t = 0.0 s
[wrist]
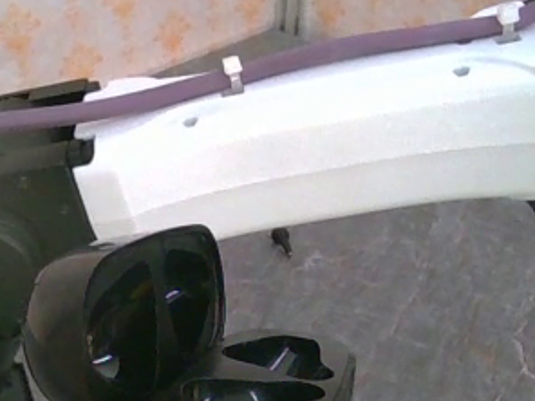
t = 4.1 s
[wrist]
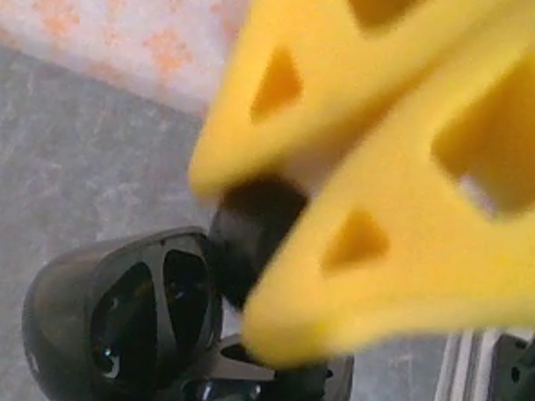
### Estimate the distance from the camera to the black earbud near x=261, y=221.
0.07 m.

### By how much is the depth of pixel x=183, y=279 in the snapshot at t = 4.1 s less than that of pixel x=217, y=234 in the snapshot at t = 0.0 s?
0.18 m.

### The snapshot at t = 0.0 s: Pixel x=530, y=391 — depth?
0.51 m.

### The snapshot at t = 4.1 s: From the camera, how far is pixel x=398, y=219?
0.06 m.

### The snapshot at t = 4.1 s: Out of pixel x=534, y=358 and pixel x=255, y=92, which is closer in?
Pixel x=255, y=92.

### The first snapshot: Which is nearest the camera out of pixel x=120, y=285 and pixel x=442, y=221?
Pixel x=120, y=285.

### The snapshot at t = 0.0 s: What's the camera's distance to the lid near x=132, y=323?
0.08 m.

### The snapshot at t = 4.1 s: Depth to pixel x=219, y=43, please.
0.77 m.

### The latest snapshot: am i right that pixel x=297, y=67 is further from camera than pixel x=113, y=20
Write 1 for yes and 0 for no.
0

